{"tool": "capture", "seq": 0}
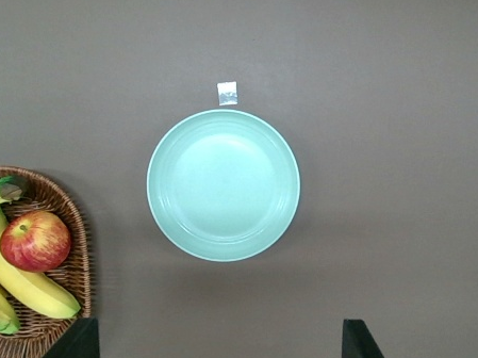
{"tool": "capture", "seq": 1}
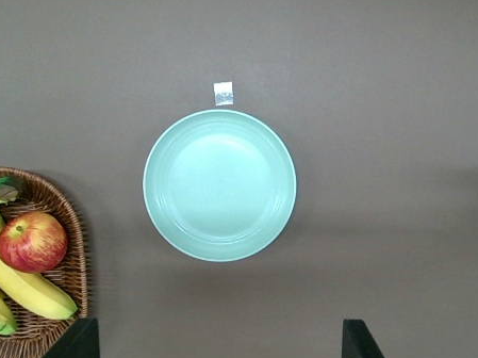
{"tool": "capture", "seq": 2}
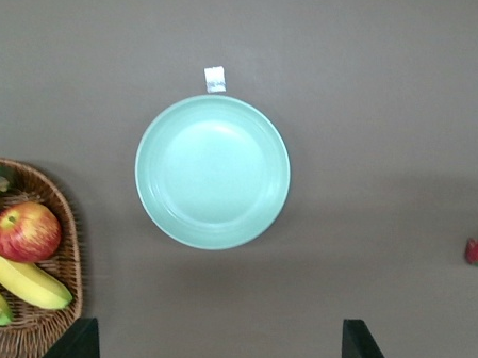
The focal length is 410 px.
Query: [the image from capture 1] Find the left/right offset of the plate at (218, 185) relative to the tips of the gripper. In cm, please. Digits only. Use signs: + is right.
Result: -2.9
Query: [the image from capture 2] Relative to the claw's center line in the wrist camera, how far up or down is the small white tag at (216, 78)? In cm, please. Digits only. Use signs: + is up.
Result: 14.9
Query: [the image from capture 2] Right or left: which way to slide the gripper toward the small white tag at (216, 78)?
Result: left
